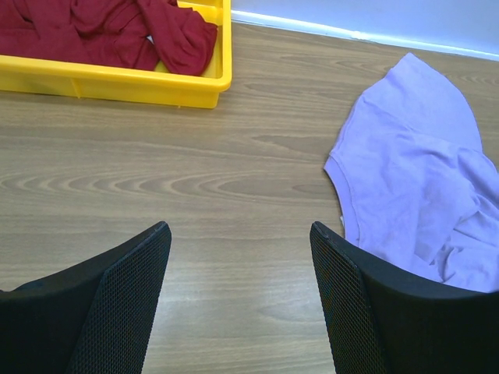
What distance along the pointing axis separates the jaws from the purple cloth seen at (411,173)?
Roughly 22.2 cm.
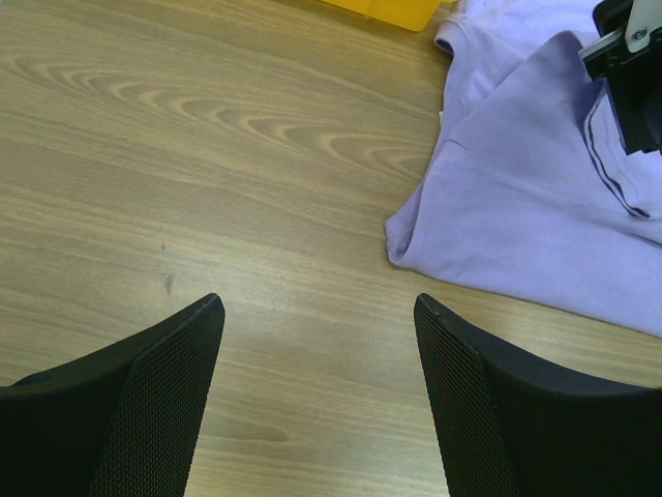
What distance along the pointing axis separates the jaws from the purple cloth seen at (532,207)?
Roughly 15.4 cm.
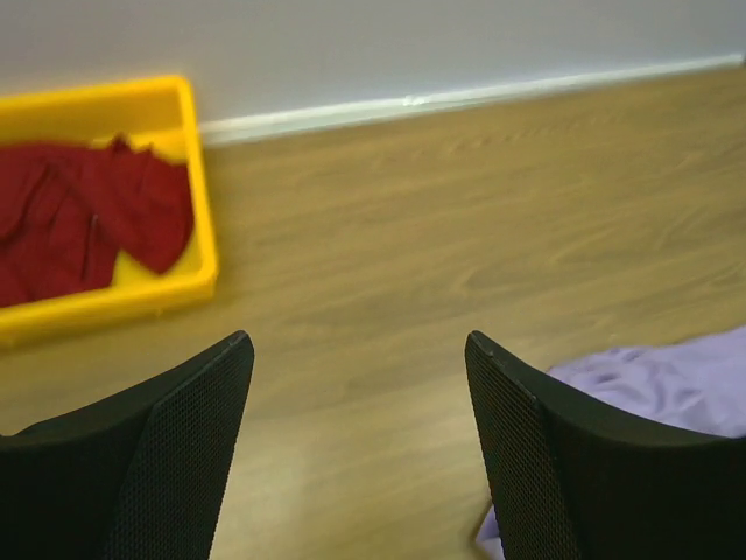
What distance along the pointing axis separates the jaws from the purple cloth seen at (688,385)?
Roughly 11.1 cm.
